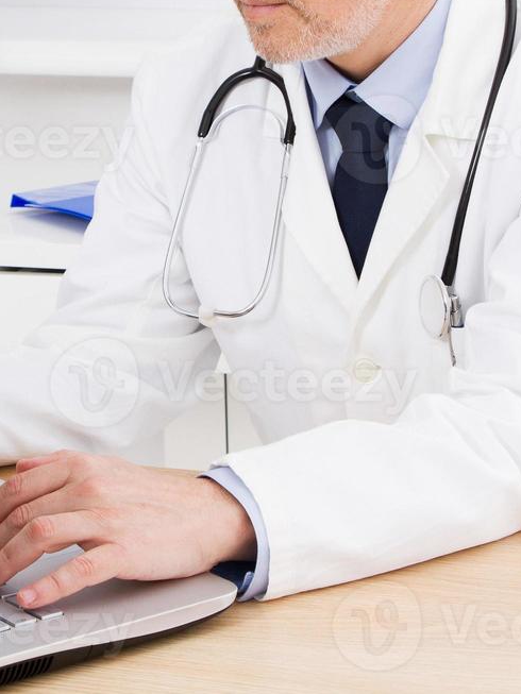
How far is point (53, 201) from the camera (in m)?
1.971
